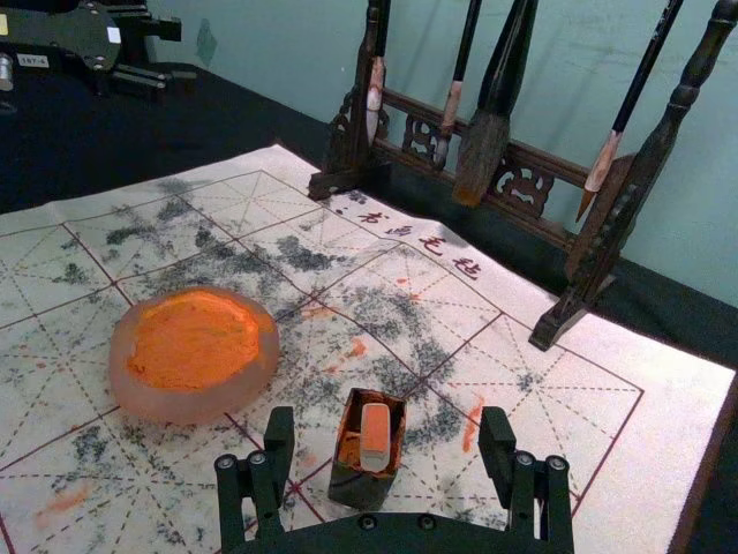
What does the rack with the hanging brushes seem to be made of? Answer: It seems to be made of dark carved wood.
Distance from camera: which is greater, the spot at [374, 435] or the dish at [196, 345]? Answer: dish
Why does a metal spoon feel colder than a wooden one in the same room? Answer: Metal conducts heat away from your hand faster than wood does.
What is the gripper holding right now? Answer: Nothing, its jaws are open
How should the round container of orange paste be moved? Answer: Keep it level and avoid the paste
